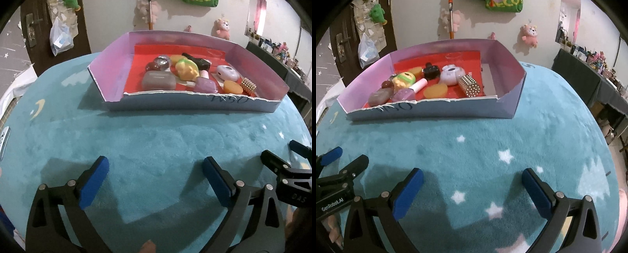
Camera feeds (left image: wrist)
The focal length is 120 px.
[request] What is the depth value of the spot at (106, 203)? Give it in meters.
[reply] 0.087 m
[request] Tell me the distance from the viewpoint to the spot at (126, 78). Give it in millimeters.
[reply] 201 mm
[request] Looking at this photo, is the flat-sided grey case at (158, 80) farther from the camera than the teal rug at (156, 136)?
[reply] Yes
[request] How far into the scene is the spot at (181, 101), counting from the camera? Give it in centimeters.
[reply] 13.0 cm
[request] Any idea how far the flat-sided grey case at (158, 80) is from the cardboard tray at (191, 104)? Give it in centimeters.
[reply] 5.7 cm
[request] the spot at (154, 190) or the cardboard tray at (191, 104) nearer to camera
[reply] The spot at (154, 190)
